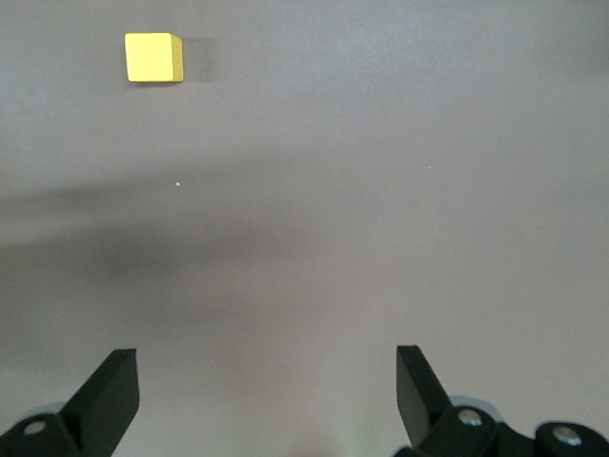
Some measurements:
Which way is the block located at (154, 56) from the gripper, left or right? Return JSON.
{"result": "left"}
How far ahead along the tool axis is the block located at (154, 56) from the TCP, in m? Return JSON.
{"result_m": 0.327}
